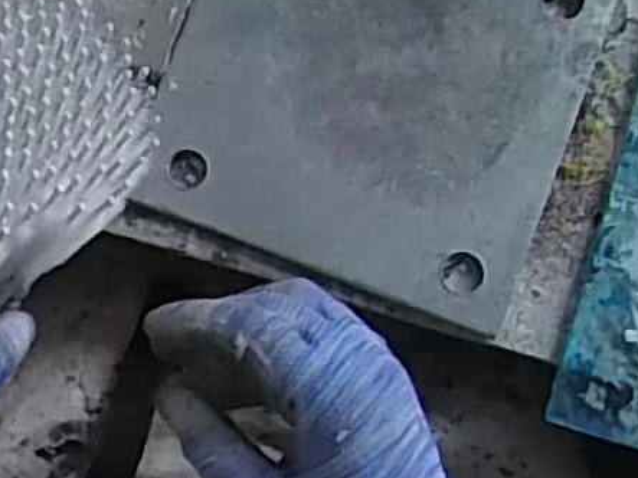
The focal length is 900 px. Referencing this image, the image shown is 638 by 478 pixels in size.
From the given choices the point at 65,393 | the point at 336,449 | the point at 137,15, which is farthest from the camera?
the point at 65,393

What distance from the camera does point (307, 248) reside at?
432mm

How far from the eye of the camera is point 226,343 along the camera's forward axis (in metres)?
0.332

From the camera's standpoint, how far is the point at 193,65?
440 millimetres

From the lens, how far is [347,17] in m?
0.446

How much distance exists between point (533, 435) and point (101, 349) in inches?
9.47

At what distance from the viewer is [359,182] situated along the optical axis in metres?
0.439

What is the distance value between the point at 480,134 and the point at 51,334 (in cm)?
26.0

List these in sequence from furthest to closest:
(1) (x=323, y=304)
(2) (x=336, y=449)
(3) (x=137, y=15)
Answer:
(3) (x=137, y=15), (1) (x=323, y=304), (2) (x=336, y=449)

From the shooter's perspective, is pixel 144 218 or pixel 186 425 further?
pixel 144 218

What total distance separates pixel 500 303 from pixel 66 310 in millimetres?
243

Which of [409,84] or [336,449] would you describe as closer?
[336,449]

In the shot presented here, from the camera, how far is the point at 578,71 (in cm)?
45.1

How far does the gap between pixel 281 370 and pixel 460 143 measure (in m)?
0.172

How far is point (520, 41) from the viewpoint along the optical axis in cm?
45.1

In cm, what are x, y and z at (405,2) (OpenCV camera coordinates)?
(4.1, -11.5, 44.9)

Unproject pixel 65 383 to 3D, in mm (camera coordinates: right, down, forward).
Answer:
(-139, 80, 484)

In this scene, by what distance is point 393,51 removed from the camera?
0.447 meters

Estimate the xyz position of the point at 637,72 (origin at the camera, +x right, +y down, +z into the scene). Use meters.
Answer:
(0.152, -0.080, 0.457)

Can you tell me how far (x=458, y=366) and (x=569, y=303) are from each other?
0.084m

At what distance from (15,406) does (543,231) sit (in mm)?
289

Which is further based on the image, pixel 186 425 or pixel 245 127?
pixel 245 127

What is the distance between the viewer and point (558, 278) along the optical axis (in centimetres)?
44.6
